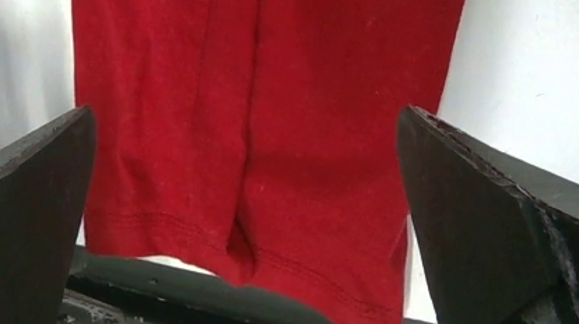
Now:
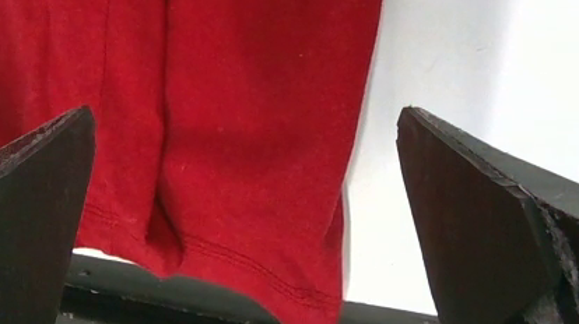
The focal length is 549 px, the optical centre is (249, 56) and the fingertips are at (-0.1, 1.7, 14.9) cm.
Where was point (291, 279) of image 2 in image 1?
[357, 293]
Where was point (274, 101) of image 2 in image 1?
[351, 132]
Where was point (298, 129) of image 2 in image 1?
[372, 157]
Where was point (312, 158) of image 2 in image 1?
[384, 183]
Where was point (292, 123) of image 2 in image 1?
[366, 152]
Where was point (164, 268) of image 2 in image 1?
[239, 278]
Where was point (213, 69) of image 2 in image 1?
[296, 101]
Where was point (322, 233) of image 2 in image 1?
[388, 253]
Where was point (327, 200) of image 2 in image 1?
[396, 222]
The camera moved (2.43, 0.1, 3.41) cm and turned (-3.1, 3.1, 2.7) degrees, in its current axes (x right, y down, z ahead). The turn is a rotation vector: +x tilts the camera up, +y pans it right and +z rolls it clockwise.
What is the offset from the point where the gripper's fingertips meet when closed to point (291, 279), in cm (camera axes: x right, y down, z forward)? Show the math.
Match in image 1: (357, 293)
Lens distortion: small
Without the rotation = (357, 293) rotated by (3.1, -3.1, -2.7) degrees = (334, 252)
Disparity in x = 334 - 291 = 43 px
Pixels from centre = 334 - 249 = 85 px
Depth = (focal length · move right - pixels from centre · move ahead) / disparity = (549 · 2.43 - 85 · 3.41) / 43 = (1334.07 - 289.85) / 43 = 1044.22 / 43 = 24.3 cm
Right of the camera = (x - centre x) · depth / focal length = (291 - 249) · 24.3 / 549 = 1.9 cm
Down from the camera = (y - centre y) · depth / focal length = (279 - 56) · 24.3 / 549 = 9.9 cm
From the fingertips = (right, down, depth) - fingertips = (1.9, 9.9, 24.3) - (-0.1, 1.7, 14.9) = (2.0, 8.2, 9.4) cm
Is that point where the fingertips would close? no
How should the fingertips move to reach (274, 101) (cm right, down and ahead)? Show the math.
Match in image 1: (351, 132)
Lens distortion: small
Without the rotation = (351, 132) rotated by (3.1, -3.1, -2.7) degrees = (323, 97)
Disparity in x = 323 - 274 = 49 px
Pixels from centre = 323 - 249 = 74 px
Depth = (focal length · move right - pixels from centre · move ahead) / disparity = (549 · 2.43 - 74 · 3.41) / 49 = (1334.07 - 252.34) / 49 = 1081.73 / 49 = 22.1 cm
Right of the camera = (x - centre x) · depth / focal length = (274 - 249) · 22.1 / 549 = 1.0 cm
Down from the camera = (y - centre y) · depth / focal length = (101 - 56) · 22.1 / 549 = 1.8 cm
From the fingertips = (right, down, depth) - fingertips = (1.0, 1.8, 22.1) - (-0.1, 1.7, 14.9) = (1.1, 0.1, 7.2) cm
Is that point where the fingertips would close? no
